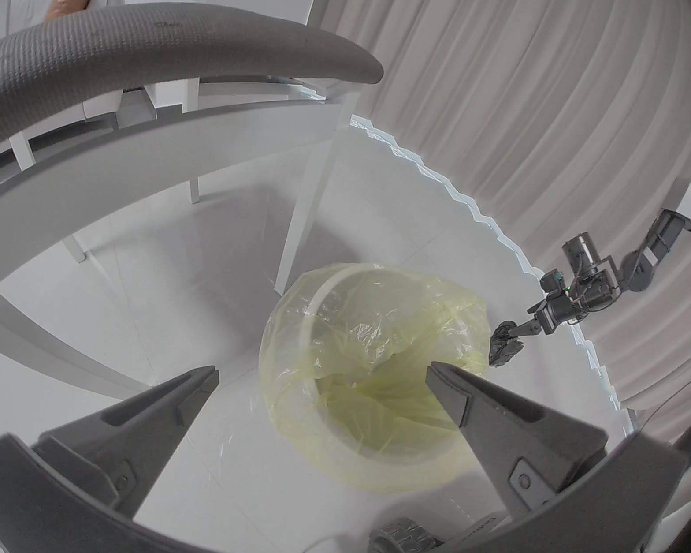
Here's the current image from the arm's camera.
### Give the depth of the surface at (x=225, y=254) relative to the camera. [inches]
Somewhere near 19.2in.

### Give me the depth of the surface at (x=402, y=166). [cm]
Its depth is about 117.7cm.

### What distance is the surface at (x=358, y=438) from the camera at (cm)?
The depth is 16.6cm.

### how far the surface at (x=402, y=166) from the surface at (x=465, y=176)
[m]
Close to 0.368m.

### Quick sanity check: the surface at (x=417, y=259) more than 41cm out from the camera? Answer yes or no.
yes

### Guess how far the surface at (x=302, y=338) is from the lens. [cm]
Somewhere near 19.3cm.

